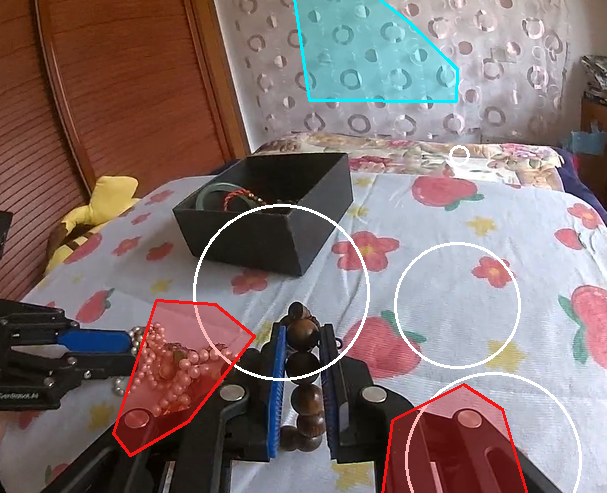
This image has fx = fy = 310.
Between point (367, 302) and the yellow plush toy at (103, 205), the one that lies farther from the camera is the yellow plush toy at (103, 205).
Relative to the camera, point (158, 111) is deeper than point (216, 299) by 0.77 metres.
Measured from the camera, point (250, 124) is 2.30 metres away.
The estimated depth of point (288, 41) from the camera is 1.80 metres.
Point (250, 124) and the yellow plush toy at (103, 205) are 1.85 metres apart.
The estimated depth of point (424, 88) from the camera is 1.68 metres.
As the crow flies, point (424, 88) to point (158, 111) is 1.56 metres.
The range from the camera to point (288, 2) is 1.62 metres.
